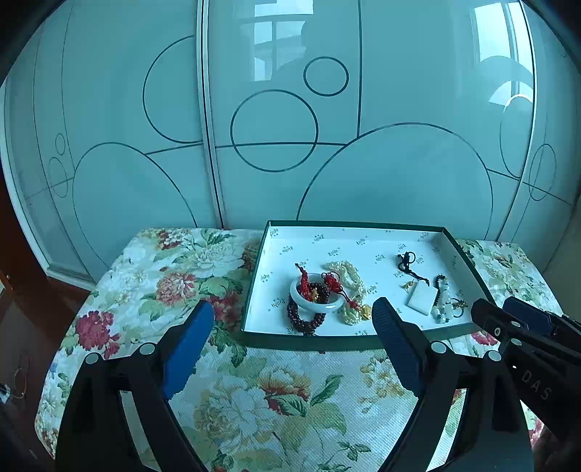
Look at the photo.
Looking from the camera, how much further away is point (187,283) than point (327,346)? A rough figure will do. 87 millimetres.
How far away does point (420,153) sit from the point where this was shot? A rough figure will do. 335 millimetres.
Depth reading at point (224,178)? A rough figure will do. 395 millimetres.
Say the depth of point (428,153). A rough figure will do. 332 millimetres.
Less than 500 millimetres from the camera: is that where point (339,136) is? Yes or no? Yes.
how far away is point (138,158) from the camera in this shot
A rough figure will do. 367 millimetres.
